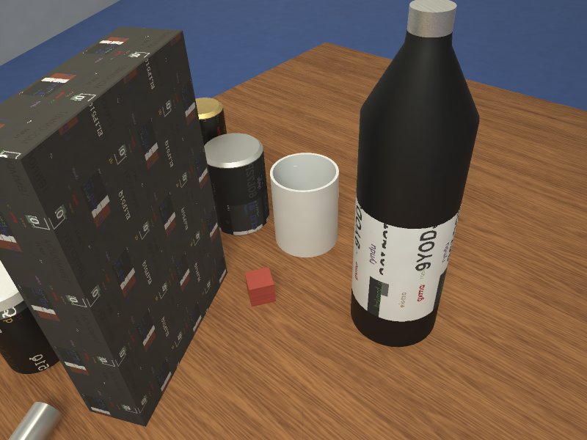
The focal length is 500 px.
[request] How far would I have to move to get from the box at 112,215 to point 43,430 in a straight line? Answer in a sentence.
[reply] That's roughly 214 mm.
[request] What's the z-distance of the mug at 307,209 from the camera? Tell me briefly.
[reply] About 545 mm.
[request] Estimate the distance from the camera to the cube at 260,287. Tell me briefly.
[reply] Roughly 522 mm.
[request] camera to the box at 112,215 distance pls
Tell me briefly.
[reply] Roughly 343 mm from the viewpoint.
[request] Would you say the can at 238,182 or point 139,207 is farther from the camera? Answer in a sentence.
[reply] The can at 238,182 is further away.
